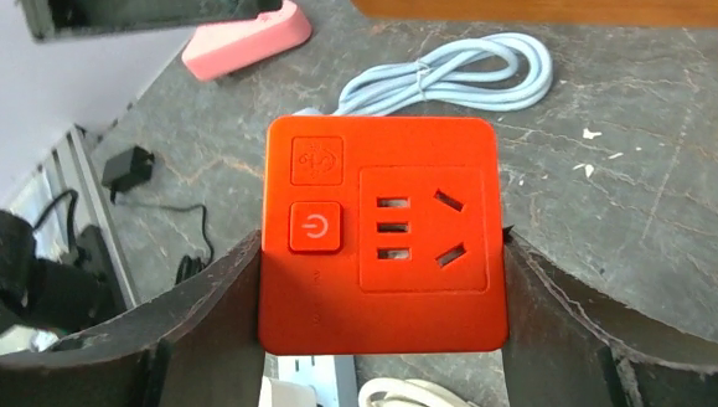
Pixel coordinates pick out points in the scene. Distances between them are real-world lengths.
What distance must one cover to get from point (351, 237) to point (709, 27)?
0.302 meters

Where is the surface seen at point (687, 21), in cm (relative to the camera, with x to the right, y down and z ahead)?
(20.2, -11.1, 31.1)

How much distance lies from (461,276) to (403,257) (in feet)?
0.048

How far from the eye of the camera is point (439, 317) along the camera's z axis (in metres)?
0.124

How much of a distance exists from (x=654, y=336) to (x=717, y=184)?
9.83 inches

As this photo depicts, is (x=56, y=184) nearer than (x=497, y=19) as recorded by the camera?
No

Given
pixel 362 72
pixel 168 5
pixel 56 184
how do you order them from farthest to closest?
pixel 56 184
pixel 362 72
pixel 168 5

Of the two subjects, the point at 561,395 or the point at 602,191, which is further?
the point at 602,191

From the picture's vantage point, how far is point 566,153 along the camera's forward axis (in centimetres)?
33.0

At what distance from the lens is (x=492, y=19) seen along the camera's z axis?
15.80 inches

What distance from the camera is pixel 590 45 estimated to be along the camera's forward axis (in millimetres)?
349

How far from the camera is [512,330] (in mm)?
123

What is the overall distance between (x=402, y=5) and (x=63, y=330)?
0.417 metres

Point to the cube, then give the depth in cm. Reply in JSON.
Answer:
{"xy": [378, 236], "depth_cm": 12.9}

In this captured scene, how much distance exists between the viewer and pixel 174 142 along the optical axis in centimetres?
59.1

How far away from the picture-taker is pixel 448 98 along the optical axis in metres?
0.382

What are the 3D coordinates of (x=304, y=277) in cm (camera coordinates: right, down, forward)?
(-1.2, 1.7, 12.6)

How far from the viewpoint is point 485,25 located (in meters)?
0.408
